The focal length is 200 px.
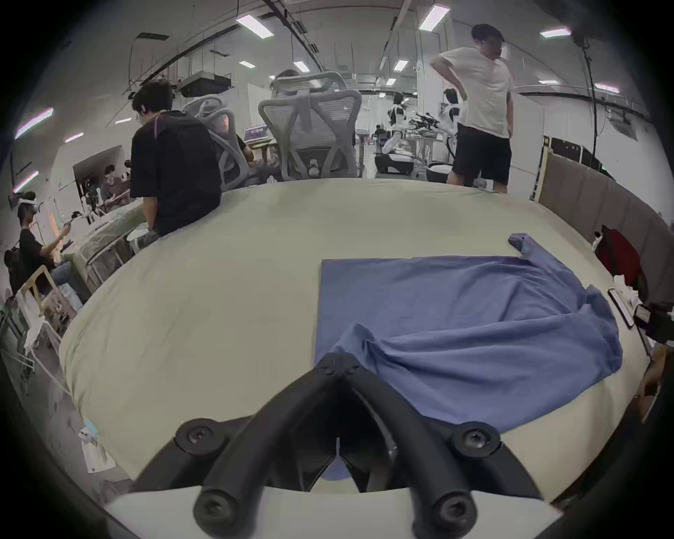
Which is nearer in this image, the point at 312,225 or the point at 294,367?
the point at 294,367

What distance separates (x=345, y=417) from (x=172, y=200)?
0.87 metres

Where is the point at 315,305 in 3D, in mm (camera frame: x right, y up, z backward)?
(-33, -52, -287)

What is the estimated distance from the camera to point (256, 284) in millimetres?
332

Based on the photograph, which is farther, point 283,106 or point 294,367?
point 283,106

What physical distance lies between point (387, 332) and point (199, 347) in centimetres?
25.8

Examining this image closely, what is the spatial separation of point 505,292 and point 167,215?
1.03 meters

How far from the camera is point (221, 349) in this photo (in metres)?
0.23

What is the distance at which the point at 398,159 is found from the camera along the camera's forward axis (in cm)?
306.5

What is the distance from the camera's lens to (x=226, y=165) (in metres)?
1.14

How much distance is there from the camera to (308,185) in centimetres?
86.5

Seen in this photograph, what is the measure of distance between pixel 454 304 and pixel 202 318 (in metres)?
0.39

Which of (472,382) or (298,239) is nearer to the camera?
(472,382)

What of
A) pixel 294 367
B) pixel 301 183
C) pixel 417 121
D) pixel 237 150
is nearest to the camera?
pixel 294 367

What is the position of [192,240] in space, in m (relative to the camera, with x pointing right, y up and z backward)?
(-0.452, 0.091, -0.512)

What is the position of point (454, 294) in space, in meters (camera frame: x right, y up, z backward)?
(0.179, -0.037, -0.273)

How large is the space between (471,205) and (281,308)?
2.465 ft

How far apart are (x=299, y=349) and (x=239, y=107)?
7.26 m

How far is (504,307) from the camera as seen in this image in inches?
9.26

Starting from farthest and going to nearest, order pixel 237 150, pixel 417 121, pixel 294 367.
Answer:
pixel 417 121 > pixel 237 150 > pixel 294 367

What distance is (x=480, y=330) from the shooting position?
0.642ft

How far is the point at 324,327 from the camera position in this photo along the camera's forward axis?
0.25 meters

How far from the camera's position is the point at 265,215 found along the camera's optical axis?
59.7 cm
